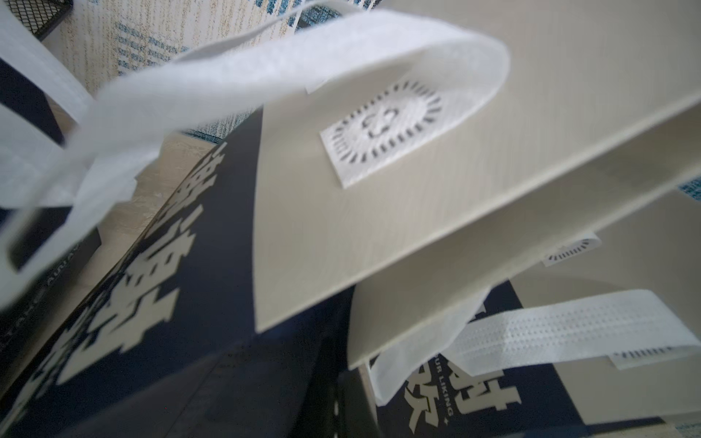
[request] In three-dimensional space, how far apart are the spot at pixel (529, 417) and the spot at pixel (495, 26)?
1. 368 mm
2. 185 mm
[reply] 2. 185 mm
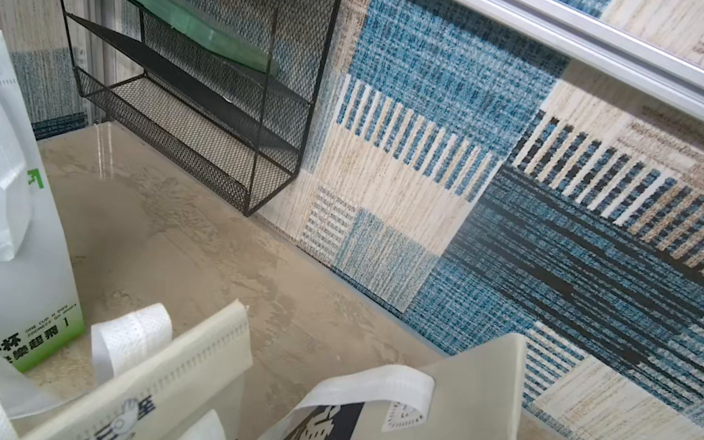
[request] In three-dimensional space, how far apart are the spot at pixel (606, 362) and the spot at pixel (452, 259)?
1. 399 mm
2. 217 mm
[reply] 2. 217 mm
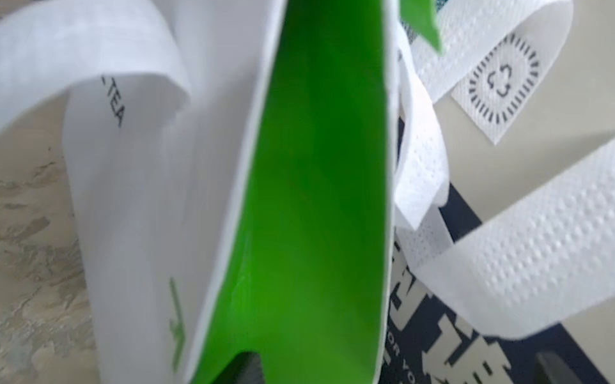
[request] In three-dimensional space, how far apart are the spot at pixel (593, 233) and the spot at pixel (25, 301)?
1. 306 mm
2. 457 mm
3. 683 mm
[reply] 1. 306 mm
